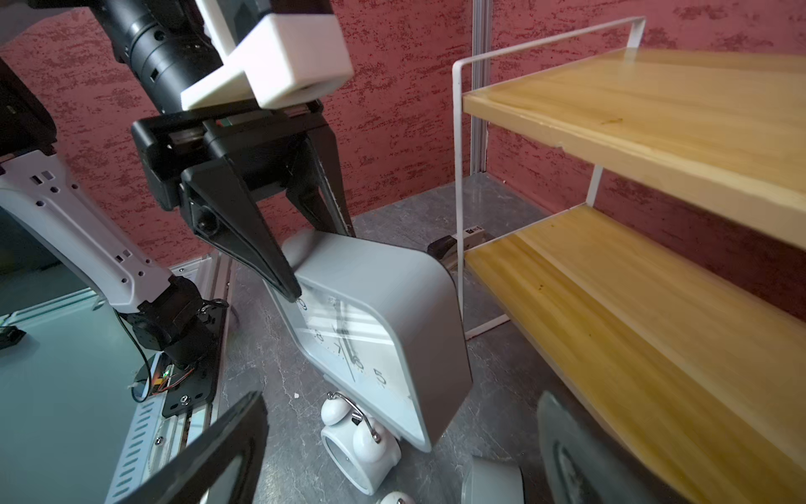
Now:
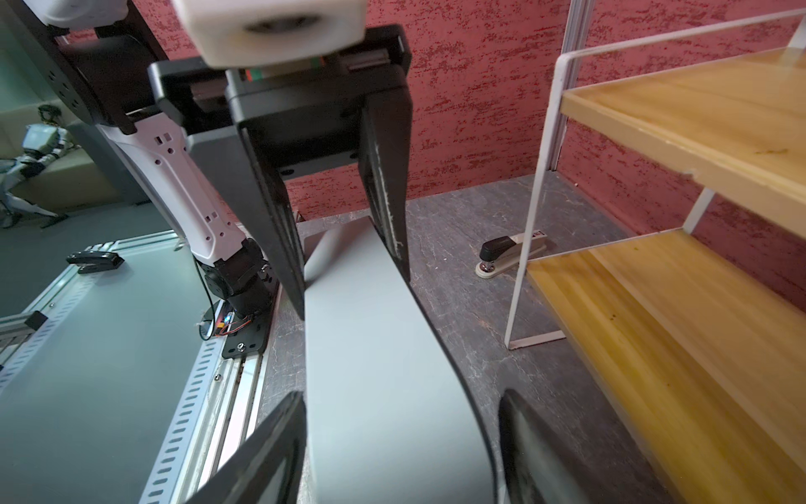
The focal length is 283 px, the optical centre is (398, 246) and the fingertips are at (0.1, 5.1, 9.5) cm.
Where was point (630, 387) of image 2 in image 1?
[561, 344]
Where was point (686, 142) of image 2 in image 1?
[554, 122]
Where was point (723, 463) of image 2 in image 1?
[637, 390]
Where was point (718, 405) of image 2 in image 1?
[629, 343]
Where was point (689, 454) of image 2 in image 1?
[612, 389]
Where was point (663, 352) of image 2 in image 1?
[583, 309]
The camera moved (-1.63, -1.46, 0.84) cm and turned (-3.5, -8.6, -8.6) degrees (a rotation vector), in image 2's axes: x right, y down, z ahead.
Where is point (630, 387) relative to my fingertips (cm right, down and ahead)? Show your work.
Same point in image 1: (561, 344)
Lens distortion: small
Without the rotation = (561, 344) rotated by (3.5, 8.6, 8.6) degrees = (601, 362)
Shift in x = 601 - 630 = -29 px
Pixels from centre = 601 - 398 = 203 px
Depth = (focal length * move right - pixels from centre * move ahead) / shift = (283 * (-1.63) - 203 * 0.84) / (-29) = (-461.29 - 170.52) / (-29) = -631.81 / (-29) = 21.8 cm
Right of the camera ~ 18.0 cm
Down from the camera ~ 10.1 cm
Offset = (right, down, depth) - fingertips = (18.0, 10.1, 21.8) - (0.1, 5.1, 9.5) = (17.9, 5.0, 12.3) cm
Between the fingers? no
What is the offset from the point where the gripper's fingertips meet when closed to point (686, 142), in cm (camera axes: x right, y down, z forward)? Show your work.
Same point in image 1: (554, 122)
Lens distortion: small
Without the rotation = (554, 122) rotated by (3.5, 8.6, 8.6) degrees = (642, 118)
Shift in x = 642 - 686 = -44 px
Pixels from centre = 642 - 398 = 244 px
Depth = (focal length * move right - pixels from centre * move ahead) / shift = (283 * (-1.63) - 244 * 0.84) / (-44) = (-461.29 - 204.96) / (-44) = -666.25 / (-44) = 15.1 cm
Right of the camera ~ 15.4 cm
Down from the camera ~ -5.2 cm
Offset = (right, down, depth) - fingertips = (15.4, -5.2, 15.1) - (0.1, 5.1, 9.5) = (15.3, -10.3, 5.6) cm
Between the fingers? no
